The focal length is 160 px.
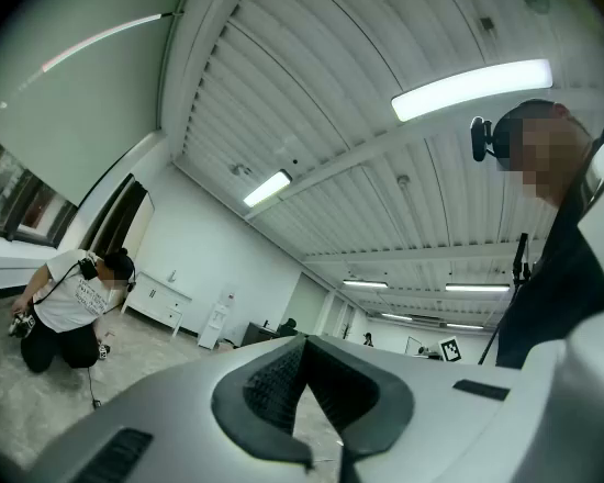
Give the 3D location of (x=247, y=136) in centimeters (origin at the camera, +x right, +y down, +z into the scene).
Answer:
(-72.9, -142.7, 203.8)

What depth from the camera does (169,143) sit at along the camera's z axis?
7.162 ft

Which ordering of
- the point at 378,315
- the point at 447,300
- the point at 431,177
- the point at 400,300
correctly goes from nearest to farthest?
the point at 431,177 → the point at 447,300 → the point at 400,300 → the point at 378,315

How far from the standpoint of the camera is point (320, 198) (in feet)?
8.393

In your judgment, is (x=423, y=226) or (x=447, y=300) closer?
(x=423, y=226)

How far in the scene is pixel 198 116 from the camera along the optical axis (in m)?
1.943

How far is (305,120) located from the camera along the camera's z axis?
158.8cm

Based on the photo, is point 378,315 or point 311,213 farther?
point 378,315

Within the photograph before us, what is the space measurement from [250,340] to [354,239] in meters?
2.983

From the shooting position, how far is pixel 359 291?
4.908 metres

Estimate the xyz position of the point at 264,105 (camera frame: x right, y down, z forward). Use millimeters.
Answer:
(-422, -1524, 1595)

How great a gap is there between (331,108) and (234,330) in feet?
13.938

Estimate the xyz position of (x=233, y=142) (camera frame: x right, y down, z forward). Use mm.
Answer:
(-996, -1468, 2193)

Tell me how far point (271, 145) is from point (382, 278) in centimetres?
384.5

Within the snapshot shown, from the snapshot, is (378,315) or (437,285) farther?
(378,315)

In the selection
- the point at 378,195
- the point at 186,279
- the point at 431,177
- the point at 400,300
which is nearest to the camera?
the point at 431,177

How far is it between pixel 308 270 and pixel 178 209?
12.186 feet

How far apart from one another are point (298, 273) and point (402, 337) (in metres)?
4.200

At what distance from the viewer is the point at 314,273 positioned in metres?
5.112

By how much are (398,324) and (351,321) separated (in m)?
1.739

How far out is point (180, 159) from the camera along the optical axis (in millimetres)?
2830

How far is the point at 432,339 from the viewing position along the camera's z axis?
4.049 metres

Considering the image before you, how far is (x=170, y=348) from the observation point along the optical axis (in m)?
1.776
